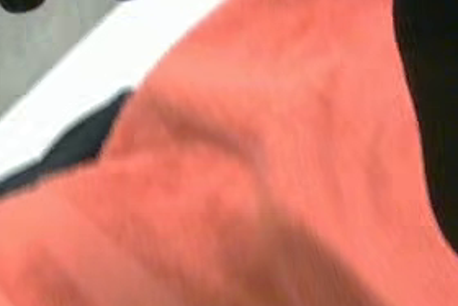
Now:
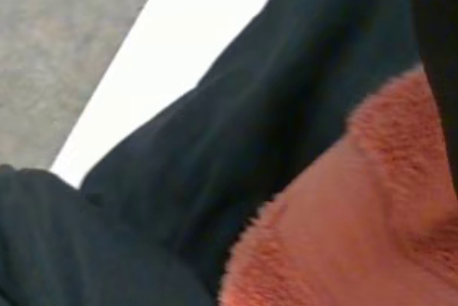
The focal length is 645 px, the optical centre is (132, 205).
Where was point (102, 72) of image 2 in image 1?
out of view
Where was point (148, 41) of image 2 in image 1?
out of view
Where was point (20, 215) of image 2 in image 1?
out of view
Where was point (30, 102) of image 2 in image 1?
out of view
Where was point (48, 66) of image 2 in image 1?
out of view
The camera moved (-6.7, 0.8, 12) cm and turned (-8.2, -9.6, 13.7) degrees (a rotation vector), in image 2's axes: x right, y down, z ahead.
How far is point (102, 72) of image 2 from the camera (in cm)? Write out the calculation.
Same point in image 1: out of view, so can't triangulate
Depth by eye ≈ 58.6 cm
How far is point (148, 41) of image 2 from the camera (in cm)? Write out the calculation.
Same point in image 1: out of view, so can't triangulate
Depth by eye ≈ 53.7 cm
